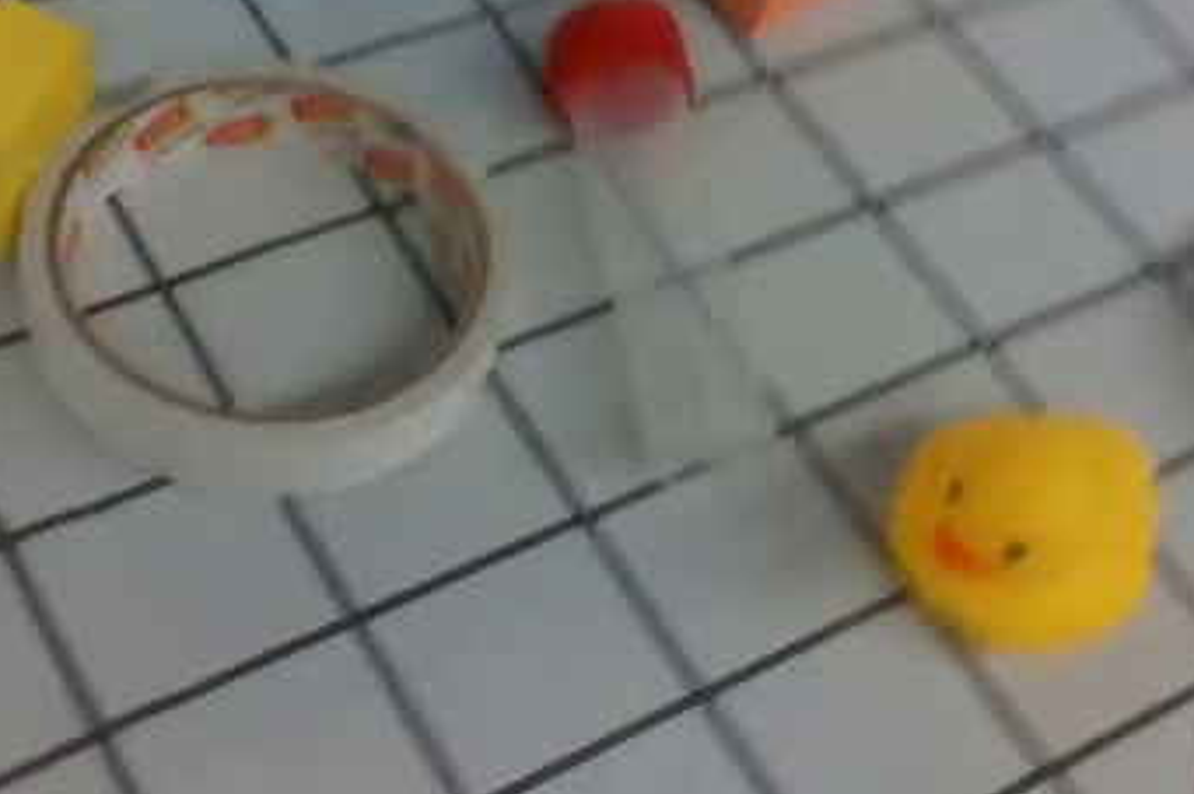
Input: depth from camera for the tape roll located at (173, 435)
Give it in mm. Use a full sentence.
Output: The camera is separated from the tape roll located at (173, 435) by 377 millimetres.
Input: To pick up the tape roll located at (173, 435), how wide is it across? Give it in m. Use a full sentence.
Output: The tape roll located at (173, 435) has a width of 0.088 metres.
